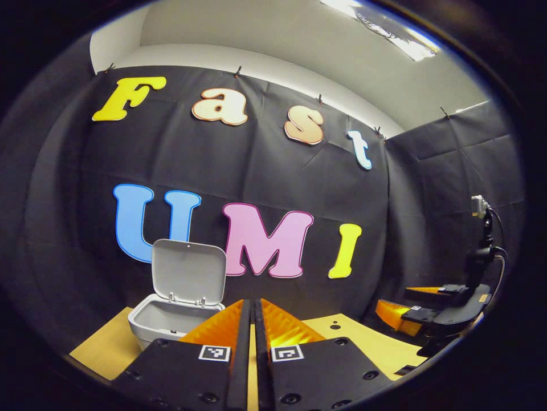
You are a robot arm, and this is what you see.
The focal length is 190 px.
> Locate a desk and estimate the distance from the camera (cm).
(x=333, y=326), 68.9 centimeters
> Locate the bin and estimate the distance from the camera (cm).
(x=170, y=320), 35.5 centimeters
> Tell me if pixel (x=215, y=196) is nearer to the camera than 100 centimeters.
yes
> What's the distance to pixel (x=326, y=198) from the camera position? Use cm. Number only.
76.4
